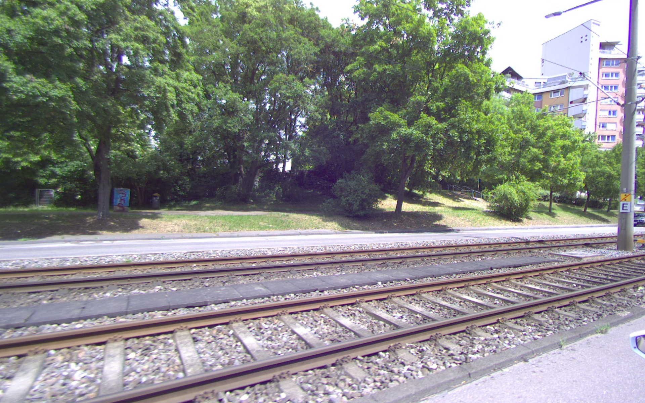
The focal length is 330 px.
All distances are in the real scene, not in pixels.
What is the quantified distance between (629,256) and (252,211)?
1738cm

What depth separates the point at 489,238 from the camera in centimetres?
1414

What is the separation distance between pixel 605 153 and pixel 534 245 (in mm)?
37735

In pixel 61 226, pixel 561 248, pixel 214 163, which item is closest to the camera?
pixel 561 248

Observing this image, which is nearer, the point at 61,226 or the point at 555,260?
the point at 555,260

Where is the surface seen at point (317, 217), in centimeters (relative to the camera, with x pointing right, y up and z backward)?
(-44, -77, -1958)

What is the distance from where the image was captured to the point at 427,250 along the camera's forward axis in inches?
361

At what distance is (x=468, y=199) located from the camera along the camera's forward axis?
4006cm

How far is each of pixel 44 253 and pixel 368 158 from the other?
18.0 meters

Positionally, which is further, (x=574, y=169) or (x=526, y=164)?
(x=574, y=169)

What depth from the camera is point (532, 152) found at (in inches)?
1153

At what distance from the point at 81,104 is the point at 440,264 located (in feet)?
42.7

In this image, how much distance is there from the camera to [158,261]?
7285 mm

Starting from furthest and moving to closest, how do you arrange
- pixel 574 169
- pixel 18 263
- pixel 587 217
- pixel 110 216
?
pixel 587 217
pixel 574 169
pixel 110 216
pixel 18 263

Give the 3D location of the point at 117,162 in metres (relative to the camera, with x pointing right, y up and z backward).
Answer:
(-8.90, 1.71, -14.16)

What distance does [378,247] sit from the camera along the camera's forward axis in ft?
33.9

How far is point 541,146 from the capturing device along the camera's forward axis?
2959 centimetres

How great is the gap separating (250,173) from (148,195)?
8.33m

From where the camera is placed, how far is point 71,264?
21.4ft

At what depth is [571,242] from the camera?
13.3 metres

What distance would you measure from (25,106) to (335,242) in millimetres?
13610

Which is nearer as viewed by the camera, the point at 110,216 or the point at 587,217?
the point at 110,216

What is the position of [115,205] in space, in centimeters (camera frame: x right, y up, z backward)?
(-1208, -7, -1907)
